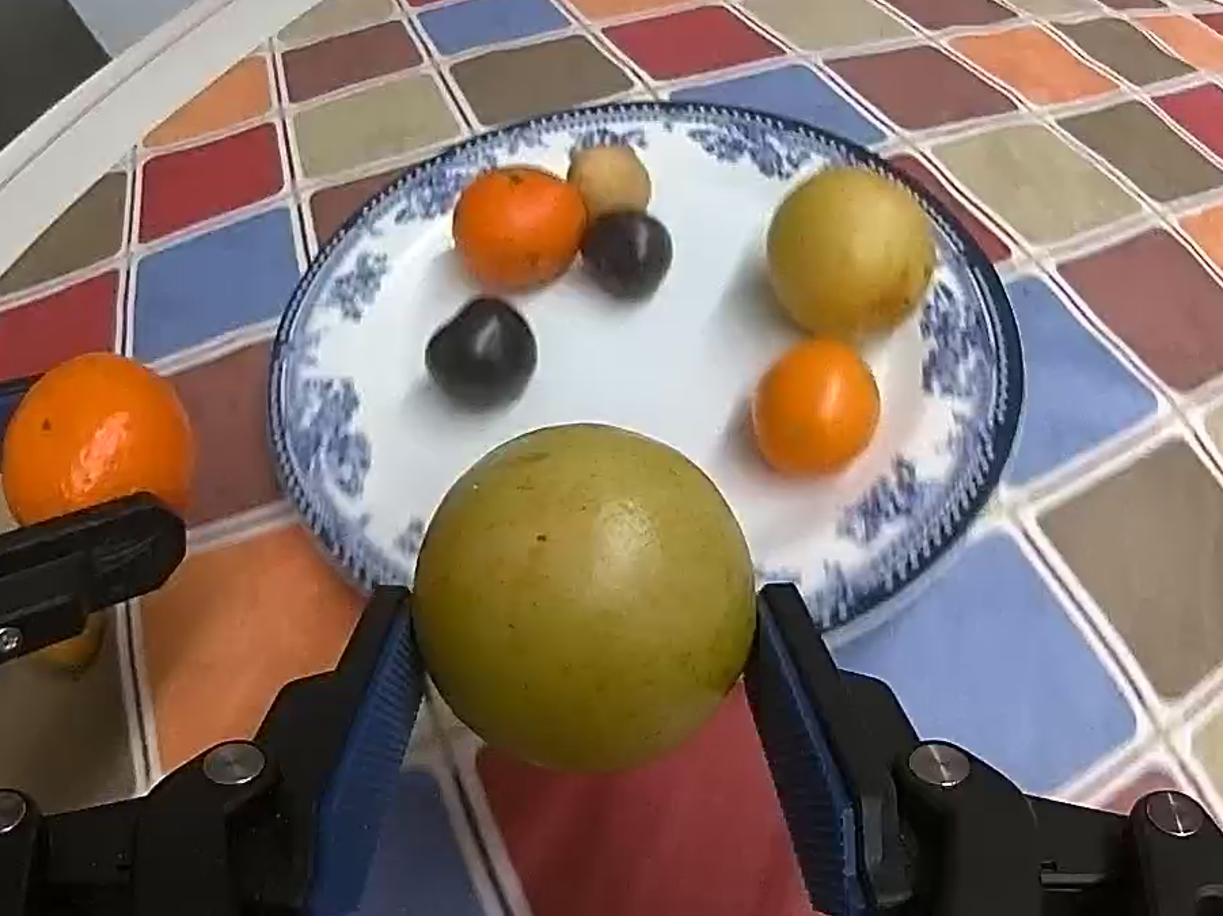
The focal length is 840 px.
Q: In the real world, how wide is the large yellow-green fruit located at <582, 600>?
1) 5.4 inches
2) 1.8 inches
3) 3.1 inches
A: 2) 1.8 inches
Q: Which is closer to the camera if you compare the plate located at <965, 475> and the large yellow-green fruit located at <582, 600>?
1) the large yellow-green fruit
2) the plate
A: 1) the large yellow-green fruit
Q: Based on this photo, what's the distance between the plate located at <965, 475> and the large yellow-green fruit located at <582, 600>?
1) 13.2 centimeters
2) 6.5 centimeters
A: 1) 13.2 centimeters
